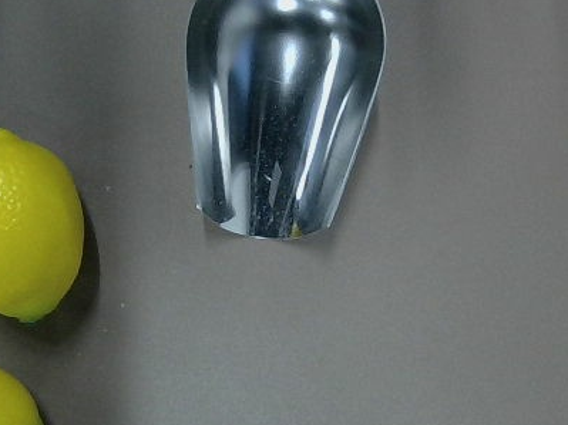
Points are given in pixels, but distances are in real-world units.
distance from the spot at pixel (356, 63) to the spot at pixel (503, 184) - 113 mm
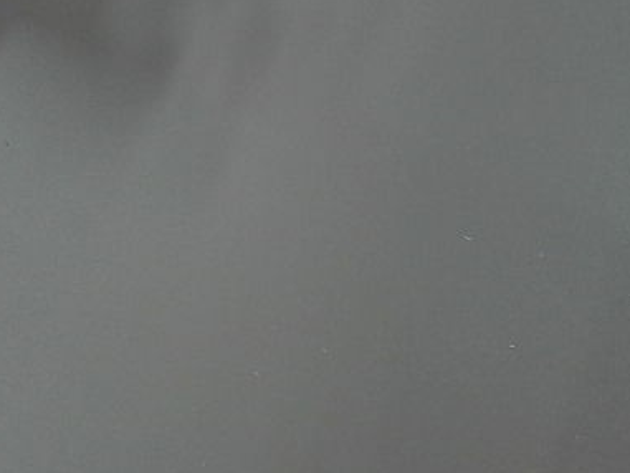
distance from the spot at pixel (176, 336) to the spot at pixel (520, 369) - 147 mm
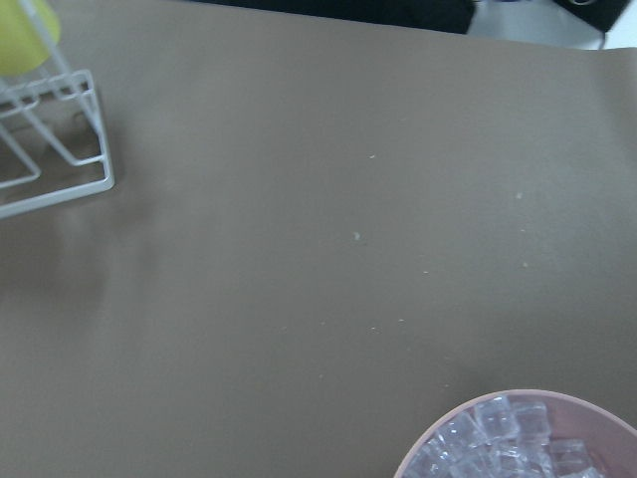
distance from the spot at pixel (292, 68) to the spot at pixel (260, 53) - 39 mm
